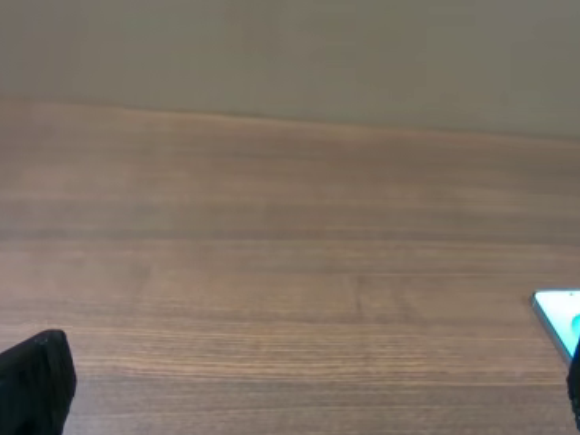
Question: How far are the fingers' ends from the phone at <572, 310>? Tell me briefly.
Answer: approx 36.9 cm

